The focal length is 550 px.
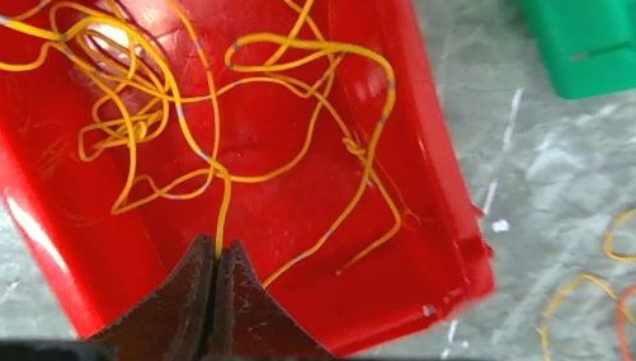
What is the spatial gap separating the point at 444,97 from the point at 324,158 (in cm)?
5.6

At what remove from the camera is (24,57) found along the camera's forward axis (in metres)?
0.152

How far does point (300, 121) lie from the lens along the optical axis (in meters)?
0.223

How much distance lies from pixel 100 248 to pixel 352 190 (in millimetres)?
109

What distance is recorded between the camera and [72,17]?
18.5 cm

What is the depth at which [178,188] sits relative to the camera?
0.726ft

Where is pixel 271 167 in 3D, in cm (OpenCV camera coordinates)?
(-2.0, -0.5, 22.6)

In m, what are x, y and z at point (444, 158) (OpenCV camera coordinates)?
(0.034, -0.006, 0.157)

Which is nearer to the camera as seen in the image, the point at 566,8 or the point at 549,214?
the point at 566,8

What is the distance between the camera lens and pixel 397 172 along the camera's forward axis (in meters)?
0.189

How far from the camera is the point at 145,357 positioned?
69 millimetres

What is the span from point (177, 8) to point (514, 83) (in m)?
0.141

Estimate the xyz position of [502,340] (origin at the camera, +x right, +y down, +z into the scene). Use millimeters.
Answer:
(87, 77, 276)

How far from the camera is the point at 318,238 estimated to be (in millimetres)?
239

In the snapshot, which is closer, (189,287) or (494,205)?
(189,287)

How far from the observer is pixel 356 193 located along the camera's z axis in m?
0.235

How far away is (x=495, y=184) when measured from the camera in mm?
252

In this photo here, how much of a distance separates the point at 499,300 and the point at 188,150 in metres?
0.161

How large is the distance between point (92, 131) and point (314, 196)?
94 mm

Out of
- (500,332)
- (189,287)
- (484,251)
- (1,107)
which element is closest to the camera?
(189,287)

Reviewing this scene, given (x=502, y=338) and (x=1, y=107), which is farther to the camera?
(x=502, y=338)

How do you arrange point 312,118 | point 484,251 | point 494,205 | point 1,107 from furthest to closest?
1. point 494,205
2. point 312,118
3. point 484,251
4. point 1,107
